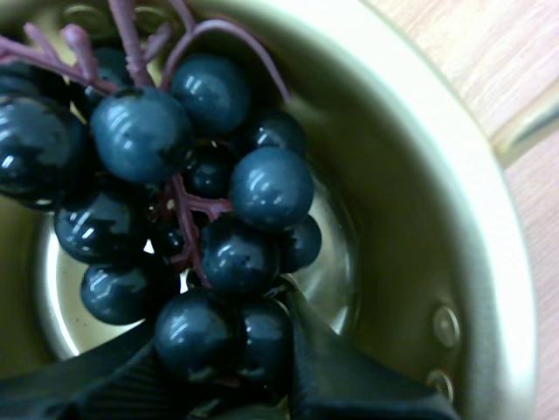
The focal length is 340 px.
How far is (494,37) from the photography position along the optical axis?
0.411ft

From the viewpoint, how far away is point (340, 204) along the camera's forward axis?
127 mm

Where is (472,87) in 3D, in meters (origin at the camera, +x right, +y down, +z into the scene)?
(0.072, -0.047, 0.126)

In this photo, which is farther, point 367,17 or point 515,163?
point 515,163

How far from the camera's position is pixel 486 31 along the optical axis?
0.12 metres

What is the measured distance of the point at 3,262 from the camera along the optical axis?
128mm

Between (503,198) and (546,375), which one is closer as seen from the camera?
(503,198)

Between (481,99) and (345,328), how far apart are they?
10.2cm

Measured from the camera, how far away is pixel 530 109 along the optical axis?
0.415 feet

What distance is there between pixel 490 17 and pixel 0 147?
158mm

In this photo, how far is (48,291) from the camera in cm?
13.7

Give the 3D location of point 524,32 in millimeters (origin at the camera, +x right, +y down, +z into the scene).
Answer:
(90, -67, 125)

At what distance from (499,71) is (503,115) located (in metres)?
0.02

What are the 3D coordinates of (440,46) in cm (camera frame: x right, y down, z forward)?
(5.9, -6.2, 12.6)

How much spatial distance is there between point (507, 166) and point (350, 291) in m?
0.08

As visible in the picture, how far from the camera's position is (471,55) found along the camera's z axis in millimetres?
126

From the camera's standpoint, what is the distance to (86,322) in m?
0.14

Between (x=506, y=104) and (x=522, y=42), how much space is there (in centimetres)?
2.3

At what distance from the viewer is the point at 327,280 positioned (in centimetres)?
13.2

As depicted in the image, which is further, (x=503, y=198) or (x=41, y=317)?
(x=41, y=317)

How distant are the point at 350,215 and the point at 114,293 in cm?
8.1
